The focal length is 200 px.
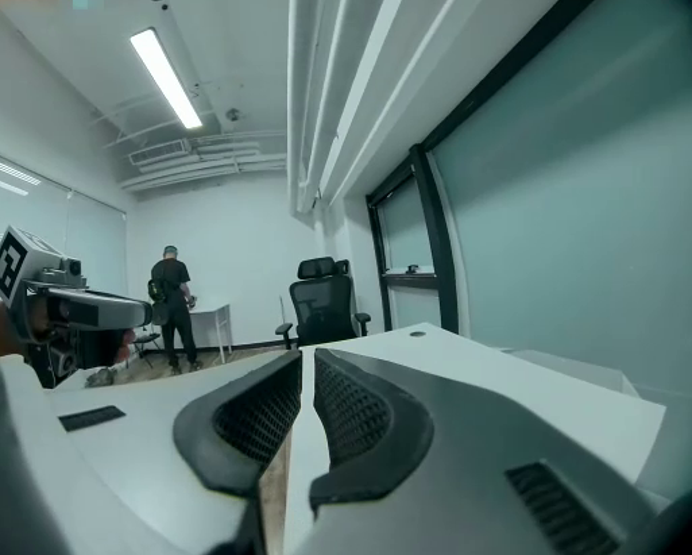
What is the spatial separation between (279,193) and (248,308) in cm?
195.2

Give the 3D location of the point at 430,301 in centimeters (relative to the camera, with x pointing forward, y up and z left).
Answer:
(159.2, -19.7, -66.7)

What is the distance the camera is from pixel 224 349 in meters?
2.79

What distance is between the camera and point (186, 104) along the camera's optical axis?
117.5 cm

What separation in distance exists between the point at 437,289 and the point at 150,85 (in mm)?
3615

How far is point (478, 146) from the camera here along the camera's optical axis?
2.865 ft

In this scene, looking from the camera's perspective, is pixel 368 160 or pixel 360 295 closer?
pixel 368 160

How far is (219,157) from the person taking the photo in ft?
7.53

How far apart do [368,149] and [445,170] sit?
1.870 ft

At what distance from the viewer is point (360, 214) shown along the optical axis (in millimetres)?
2192

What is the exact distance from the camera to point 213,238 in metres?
2.77

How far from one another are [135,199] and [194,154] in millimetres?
1602

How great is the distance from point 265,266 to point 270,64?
2766 millimetres

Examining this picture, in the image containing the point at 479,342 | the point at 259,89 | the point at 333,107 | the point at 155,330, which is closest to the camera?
the point at 333,107

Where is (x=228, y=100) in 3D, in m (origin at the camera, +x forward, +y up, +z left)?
(1.750, 2.267, 1.450)

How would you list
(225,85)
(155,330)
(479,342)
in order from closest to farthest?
1. (479,342)
2. (225,85)
3. (155,330)

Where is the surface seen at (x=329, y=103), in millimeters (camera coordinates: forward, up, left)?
(928, 1002, 60)

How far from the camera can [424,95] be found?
726 millimetres

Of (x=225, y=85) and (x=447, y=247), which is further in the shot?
(x=225, y=85)

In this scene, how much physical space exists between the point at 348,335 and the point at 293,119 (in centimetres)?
163.5

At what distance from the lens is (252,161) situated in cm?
249.5

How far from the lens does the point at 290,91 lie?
78.9 cm

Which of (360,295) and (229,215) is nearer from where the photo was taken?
(360,295)
